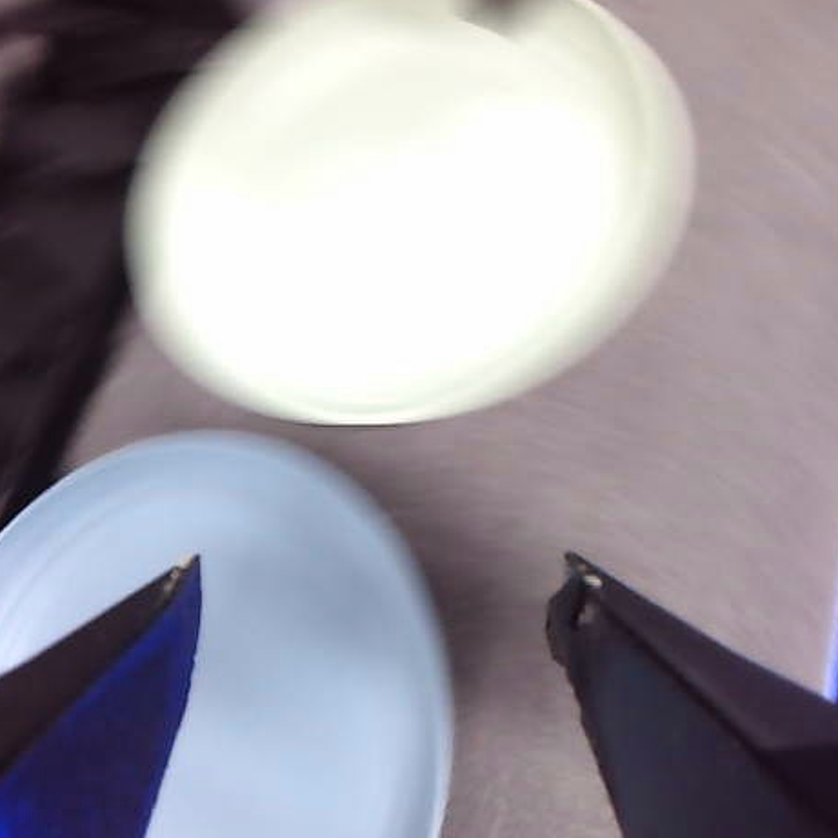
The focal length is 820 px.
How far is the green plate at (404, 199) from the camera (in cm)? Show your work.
Physical span: about 23.2 cm
Edges: (131, 202), (691, 202)
Span in pixels = 691 - 131 = 560 px
Distance from the camera = focal length * physical span / span in pixels = 820 * 23.2 / 560 = 34.0 cm
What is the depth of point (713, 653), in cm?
9.7
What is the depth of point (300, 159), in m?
0.35
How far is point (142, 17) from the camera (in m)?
0.37
